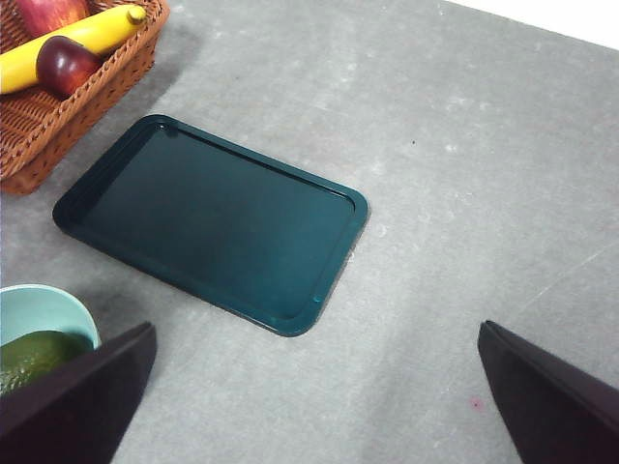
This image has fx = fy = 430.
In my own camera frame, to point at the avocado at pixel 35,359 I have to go down.
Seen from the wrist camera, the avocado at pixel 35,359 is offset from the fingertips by 0.190 metres left.
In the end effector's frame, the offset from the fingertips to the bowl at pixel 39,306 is 0.212 metres left, 0.103 metres down and 0.186 metres forward.
